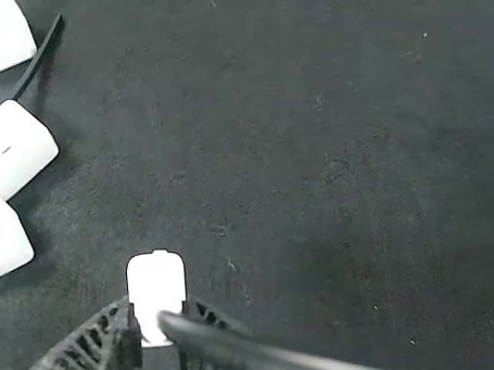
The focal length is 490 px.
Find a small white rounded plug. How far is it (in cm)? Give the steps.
Pixel: (156, 279)
Opposite edges: (130, 300), (186, 296)
Span in pixels = sqrt((186 - 130)**2 + (300 - 296)**2) = 56 px
True span ~ 1.5 cm
Distance from the camera = focal length * true span / span in pixels = 490 * 1.5 / 56 = 13.1 cm
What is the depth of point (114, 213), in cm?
22.7
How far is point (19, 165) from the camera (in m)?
0.225
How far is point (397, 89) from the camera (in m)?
0.232
